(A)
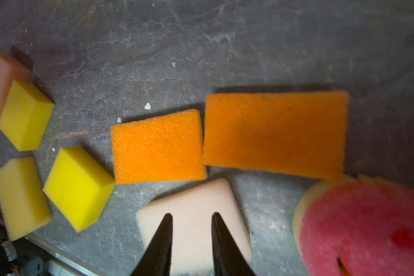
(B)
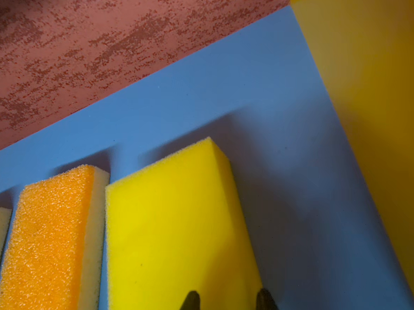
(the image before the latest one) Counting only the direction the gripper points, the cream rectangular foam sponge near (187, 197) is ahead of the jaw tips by 2.1 inches.
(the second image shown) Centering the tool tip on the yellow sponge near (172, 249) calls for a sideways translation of 0.9 inches to the left.
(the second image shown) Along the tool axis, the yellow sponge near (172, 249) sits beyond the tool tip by 0.8 inches.
